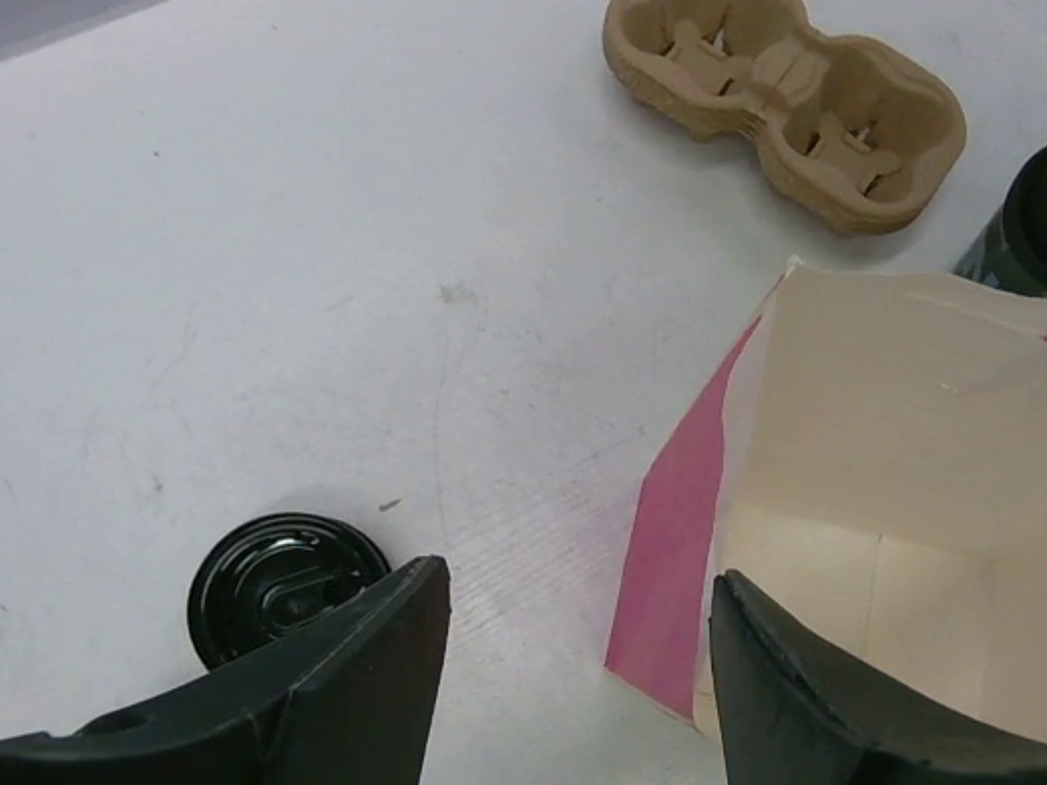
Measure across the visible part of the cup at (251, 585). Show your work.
Actual size ≈ 8.5 cm
Edges: (187, 619), (356, 530)
Apparent size = √((356 - 187)² + (619 - 530)²) = 191 px
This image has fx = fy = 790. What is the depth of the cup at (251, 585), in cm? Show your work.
Depth = focal length × actual size / apparent size = 790 × 8.5 / 191 = 35.2 cm
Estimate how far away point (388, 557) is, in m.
0.426
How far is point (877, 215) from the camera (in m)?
0.430
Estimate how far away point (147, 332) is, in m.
0.440
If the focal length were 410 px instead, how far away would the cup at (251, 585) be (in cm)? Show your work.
Depth = focal length × actual size / apparent size = 410 × 8.5 / 191 = 18.2 cm
